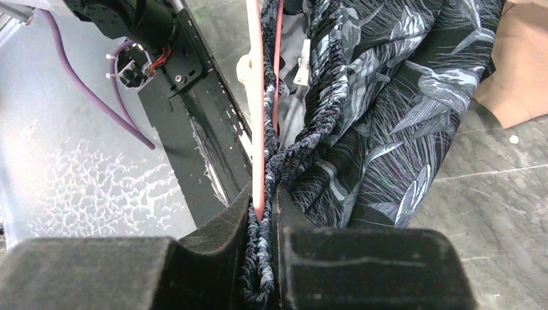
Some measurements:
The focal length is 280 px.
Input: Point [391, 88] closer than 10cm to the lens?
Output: No
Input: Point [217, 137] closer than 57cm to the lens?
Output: Yes
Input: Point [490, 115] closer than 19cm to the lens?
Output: No
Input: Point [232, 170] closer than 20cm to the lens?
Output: No
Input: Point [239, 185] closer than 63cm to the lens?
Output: Yes
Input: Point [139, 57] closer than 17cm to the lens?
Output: No
